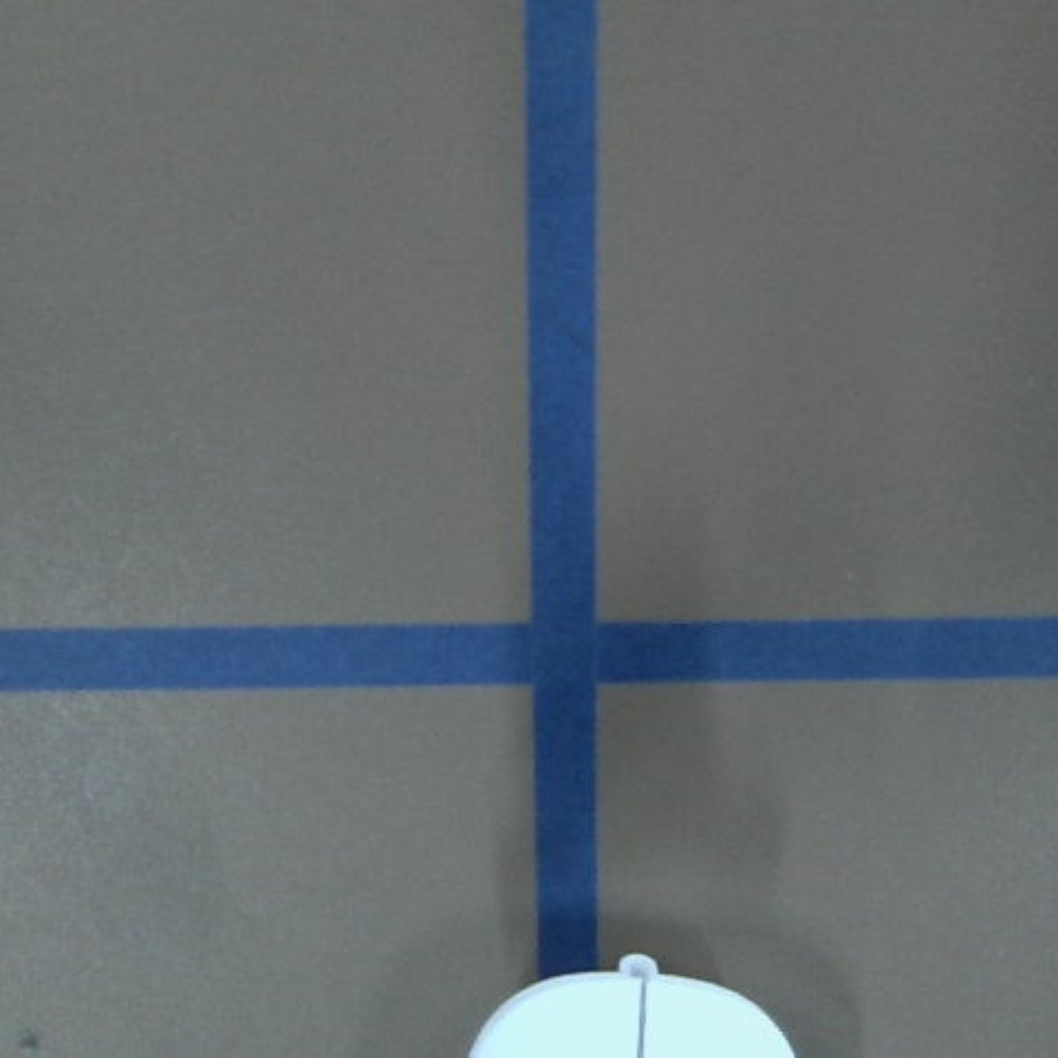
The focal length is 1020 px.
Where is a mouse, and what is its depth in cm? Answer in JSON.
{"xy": [629, 1012], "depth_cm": 15.5}
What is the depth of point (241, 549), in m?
0.17
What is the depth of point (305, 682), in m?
0.17
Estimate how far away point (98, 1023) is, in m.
0.18
